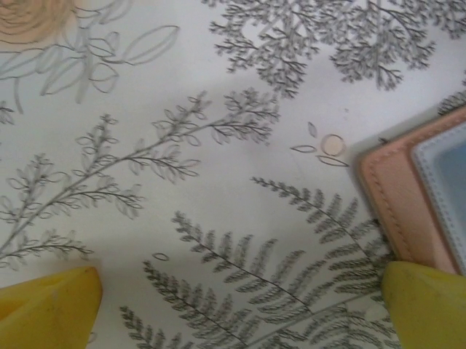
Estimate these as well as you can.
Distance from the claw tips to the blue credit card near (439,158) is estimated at 7.3 centimetres.
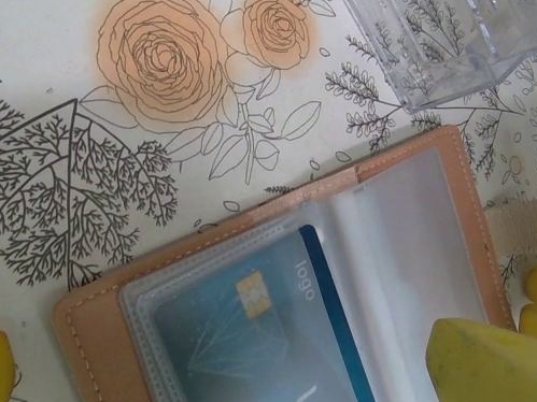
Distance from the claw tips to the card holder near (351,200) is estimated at 6.9 centimetres.
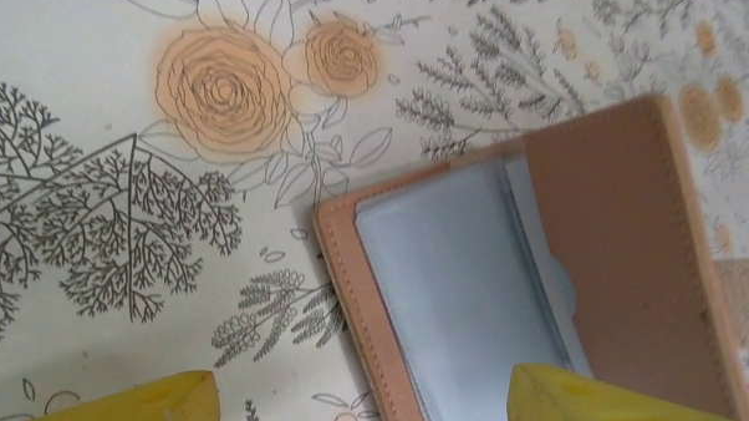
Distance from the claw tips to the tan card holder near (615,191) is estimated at 9.3 centimetres.
